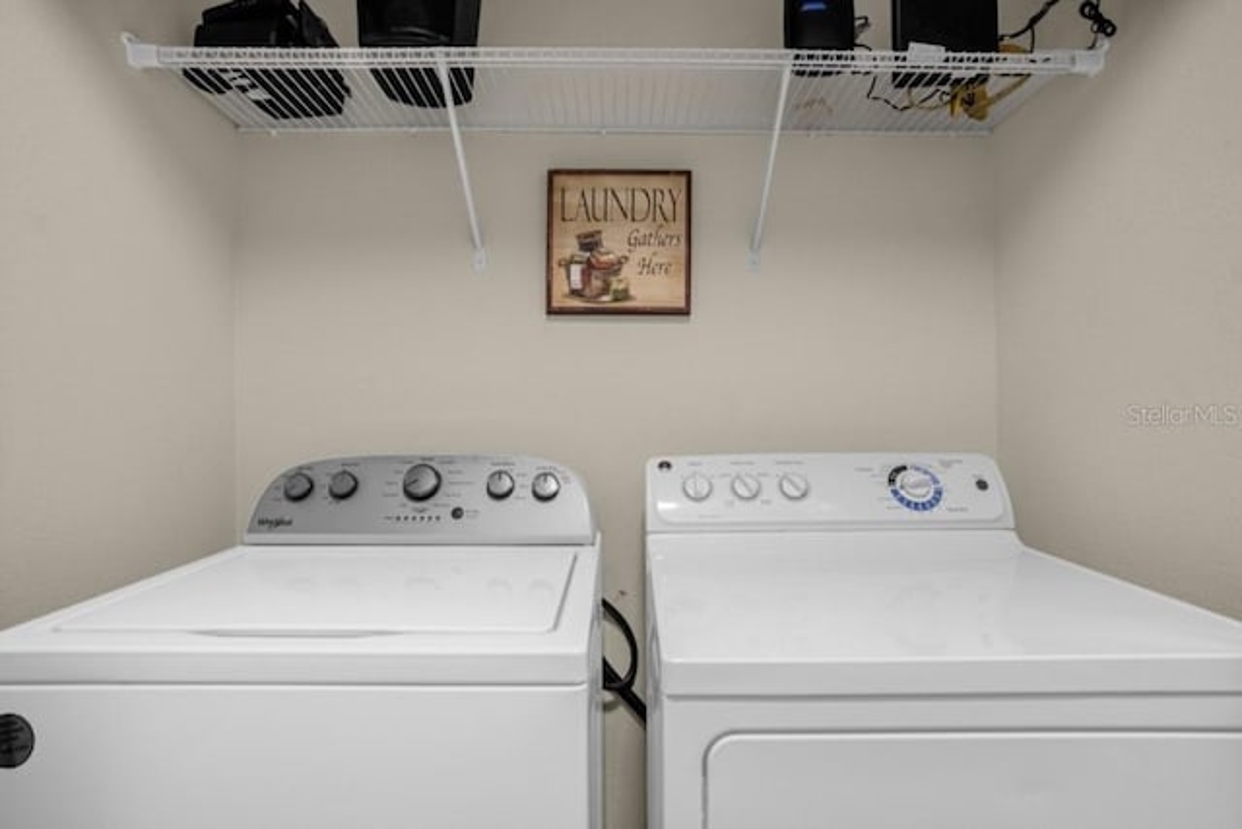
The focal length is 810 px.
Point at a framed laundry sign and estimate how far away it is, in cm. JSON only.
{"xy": [618, 241], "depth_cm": 165.5}
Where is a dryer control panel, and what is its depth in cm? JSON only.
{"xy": [825, 492], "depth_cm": 146.4}
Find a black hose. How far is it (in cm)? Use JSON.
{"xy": [631, 670], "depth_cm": 158.8}
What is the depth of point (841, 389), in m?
1.675
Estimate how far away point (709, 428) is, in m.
1.671
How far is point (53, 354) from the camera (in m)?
1.178
